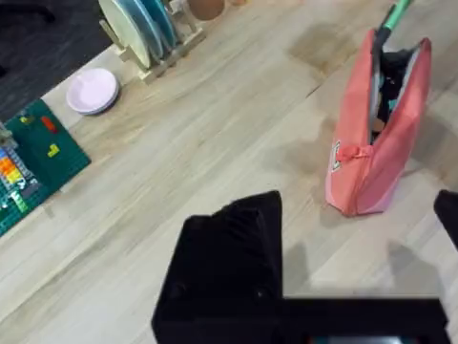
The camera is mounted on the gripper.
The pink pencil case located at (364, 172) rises 9.6 cm from the table.
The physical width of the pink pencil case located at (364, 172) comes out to 9.0 cm.
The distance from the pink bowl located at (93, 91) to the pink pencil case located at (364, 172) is 43.9 cm.
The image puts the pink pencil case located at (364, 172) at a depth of 36.1 cm.
